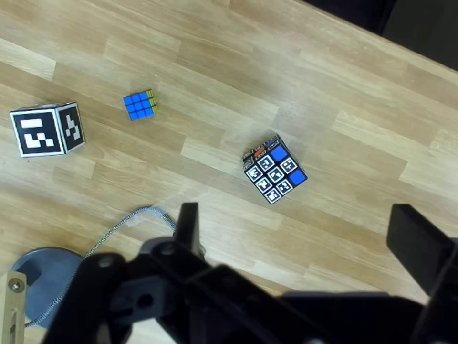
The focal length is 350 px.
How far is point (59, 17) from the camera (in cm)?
41.5
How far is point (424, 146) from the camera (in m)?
0.448
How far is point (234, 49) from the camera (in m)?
0.420
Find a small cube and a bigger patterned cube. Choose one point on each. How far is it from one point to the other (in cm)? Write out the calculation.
Small cube: pixel (140, 102), depth ≈ 41.5 cm
Bigger patterned cube: pixel (273, 170), depth ≈ 40.9 cm
Gap across the image ≈ 17.7 cm
Depth gap = 41.5 − 40.9 = 0.6 cm
Straight-line distance = √(gap across the image² + depth gap²) = √(17.7² + 0.6²) = 17.7 cm
